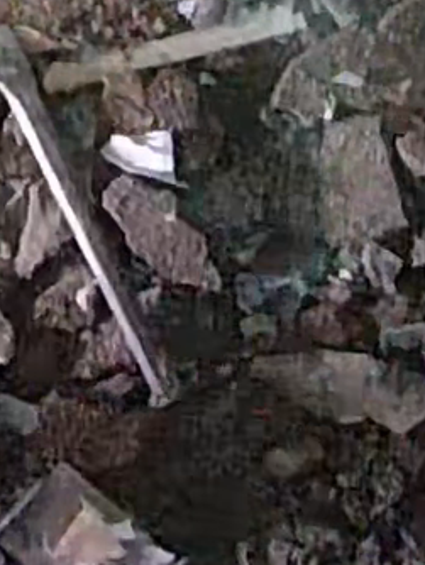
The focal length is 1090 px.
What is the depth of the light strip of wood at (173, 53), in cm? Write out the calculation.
Edge pixels: (43, 82), (302, 15)
True size ~ 15.9 cm
Size in pixels = sqrt((302 - 43)**2 + (82 - 15)**2) = 268 px
Depth = focal length * true size / size in pixels = 1090 * 15.9 / 268 = 64.7 cm
